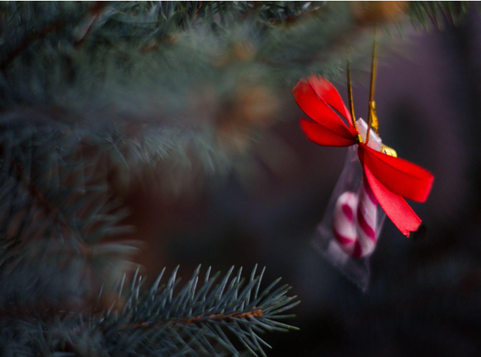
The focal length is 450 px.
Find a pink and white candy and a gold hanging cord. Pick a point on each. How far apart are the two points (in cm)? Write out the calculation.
Pink and white candy: pixel (357, 213), depth ~ 23.9 cm
Gold hanging cord: pixel (371, 91), depth ~ 21.6 cm
Difference in the image plane ~ 6.0 cm
Depth difference = 23.9 - 21.6 = 2.3 cm
Straight-line distance = sqrt(difference in the image plane**2 + depth difference**2) = sqrt(6.0**2 + 2.3**2) = 6.4 cm
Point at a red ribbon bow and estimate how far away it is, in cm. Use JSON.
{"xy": [372, 160], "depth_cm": 20.8}
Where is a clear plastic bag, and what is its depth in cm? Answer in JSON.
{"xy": [352, 218], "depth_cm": 24.2}
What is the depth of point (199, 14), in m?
0.197
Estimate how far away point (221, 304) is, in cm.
18.3
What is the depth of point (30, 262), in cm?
18.2
